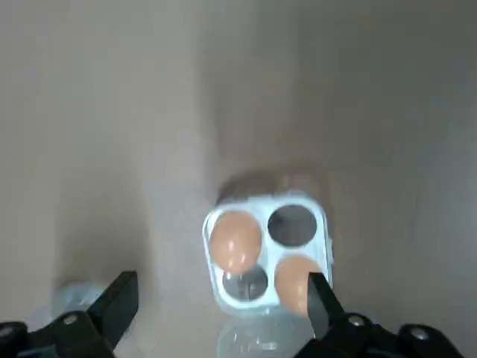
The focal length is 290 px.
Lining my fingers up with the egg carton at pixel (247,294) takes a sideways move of 14mm right.
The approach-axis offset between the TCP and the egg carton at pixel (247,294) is 98mm.
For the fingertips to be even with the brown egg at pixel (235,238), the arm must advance 70mm.
